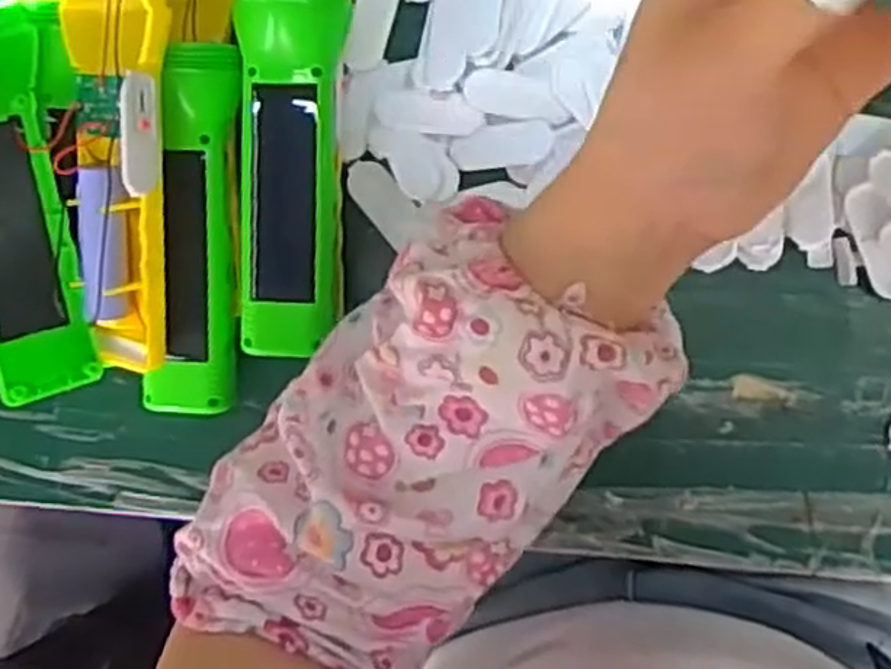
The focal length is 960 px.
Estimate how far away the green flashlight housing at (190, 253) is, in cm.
42.0
